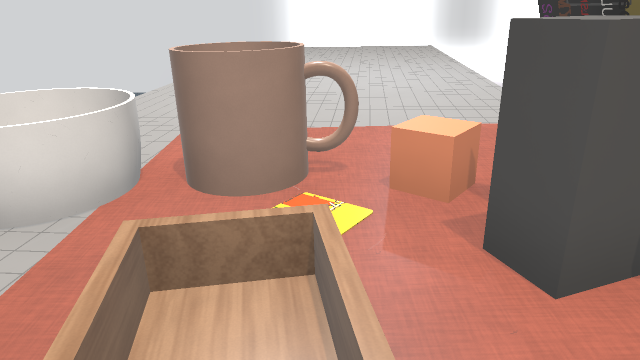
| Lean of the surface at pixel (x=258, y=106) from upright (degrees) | 0 |
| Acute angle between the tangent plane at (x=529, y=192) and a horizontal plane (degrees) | 90 |
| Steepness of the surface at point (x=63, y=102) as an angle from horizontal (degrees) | 89 |
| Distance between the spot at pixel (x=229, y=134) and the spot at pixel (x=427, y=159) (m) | 0.123 |
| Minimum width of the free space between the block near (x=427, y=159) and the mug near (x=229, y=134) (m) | 0.034 |
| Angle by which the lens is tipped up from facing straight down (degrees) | 69 |
